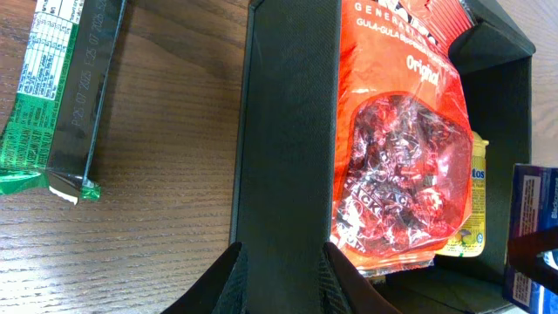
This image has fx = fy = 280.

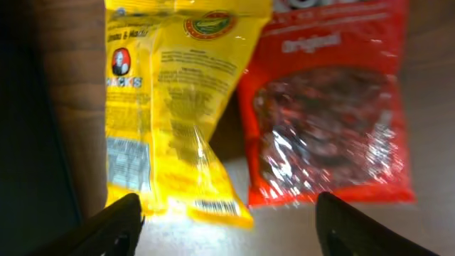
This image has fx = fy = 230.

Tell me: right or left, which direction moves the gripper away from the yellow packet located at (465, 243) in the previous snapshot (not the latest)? left
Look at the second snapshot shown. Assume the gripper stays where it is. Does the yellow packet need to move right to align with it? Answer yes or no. Yes
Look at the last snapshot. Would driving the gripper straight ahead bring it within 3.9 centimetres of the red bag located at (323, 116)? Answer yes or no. No
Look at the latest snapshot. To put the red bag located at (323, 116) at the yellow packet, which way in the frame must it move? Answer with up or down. up
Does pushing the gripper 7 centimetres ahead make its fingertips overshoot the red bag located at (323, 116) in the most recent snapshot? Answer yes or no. Yes
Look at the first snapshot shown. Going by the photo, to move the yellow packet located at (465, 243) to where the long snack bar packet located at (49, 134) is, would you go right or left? left
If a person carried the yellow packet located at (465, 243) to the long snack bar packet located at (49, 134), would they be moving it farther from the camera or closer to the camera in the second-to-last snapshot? closer
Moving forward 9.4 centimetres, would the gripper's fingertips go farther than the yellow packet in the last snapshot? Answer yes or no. Yes
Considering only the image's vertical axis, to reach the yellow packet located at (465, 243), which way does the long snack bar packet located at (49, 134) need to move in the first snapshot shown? down
